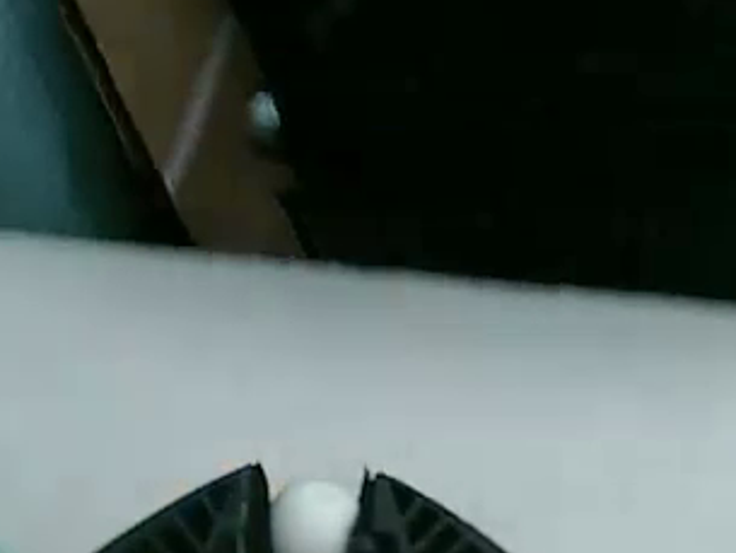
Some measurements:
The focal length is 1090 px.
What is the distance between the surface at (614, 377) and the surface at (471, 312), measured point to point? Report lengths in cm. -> 7.1 centimetres
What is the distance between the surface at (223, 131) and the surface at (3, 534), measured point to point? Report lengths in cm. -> 97.6 centimetres
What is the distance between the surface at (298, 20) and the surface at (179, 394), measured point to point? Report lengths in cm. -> 24.7 centimetres
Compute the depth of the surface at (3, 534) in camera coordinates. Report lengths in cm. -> 44.6 centimetres
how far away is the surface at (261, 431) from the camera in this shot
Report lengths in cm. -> 46.5 centimetres
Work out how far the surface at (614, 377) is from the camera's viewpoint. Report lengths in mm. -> 461 millimetres
